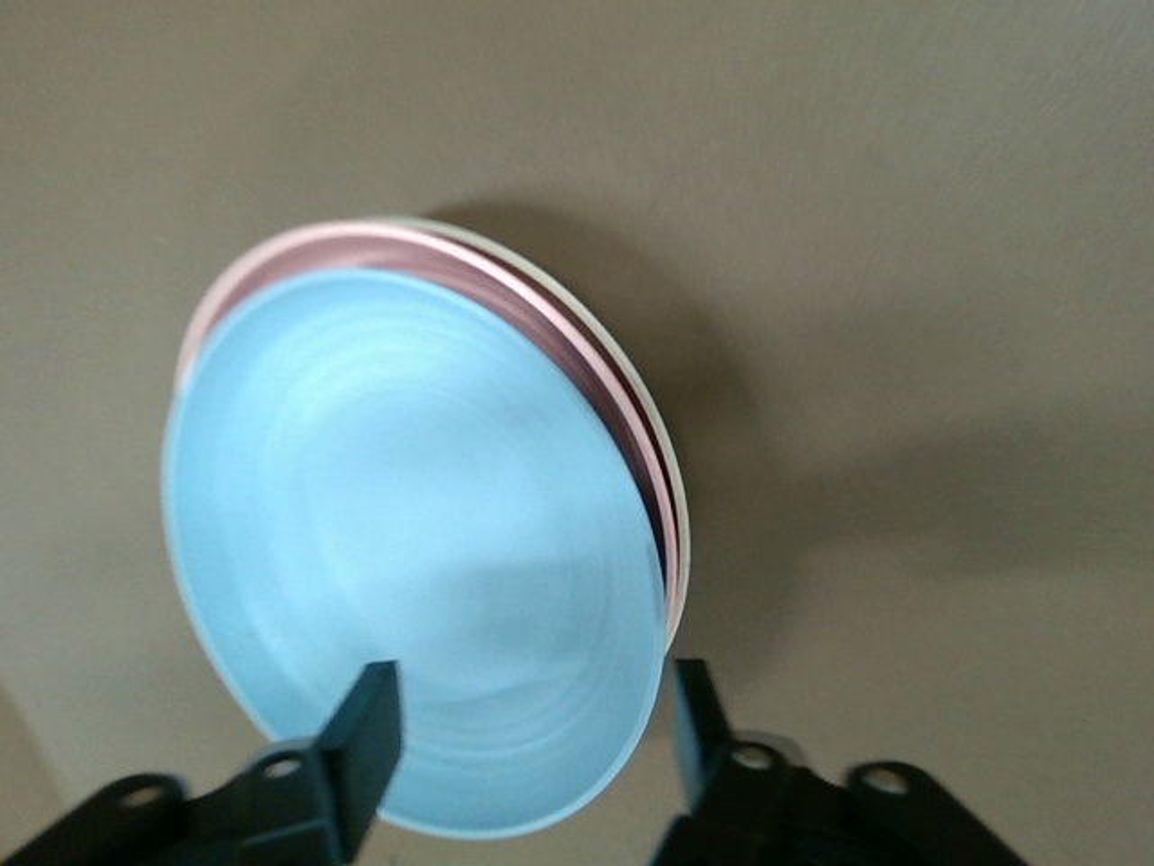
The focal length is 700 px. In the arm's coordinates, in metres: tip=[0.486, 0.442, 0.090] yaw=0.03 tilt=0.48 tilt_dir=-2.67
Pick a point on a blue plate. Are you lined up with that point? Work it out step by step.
Blue plate: pixel (393, 486)
Spot straight below the gripper: (626, 574)
Error right in the image ≈ -0.091 m
Error up in the image ≈ 0.015 m
Image right, in the arm's axes = (cos(yaw), sin(yaw)) = (cos(0.03), sin(0.03)) = (1.000, 0.030)
Image up, in the arm's axes = (-sin(yaw), cos(yaw)) = (-0.030, 1.000)
Move = error right × image right + error up × image up = -0.091 × (1.000, 0.030) + 0.015 × (-0.030, 1.000) = (-0.091, 0.012) m
New position = tip + move = (0.486, 0.442) + (-0.091, 0.012) = (0.395, 0.454) m
Length of the move = √((-0.091)² + 0.012²) = 0.092 m
Lined up (within 0.02 m)? 0.092 ≥ 0.02, so no
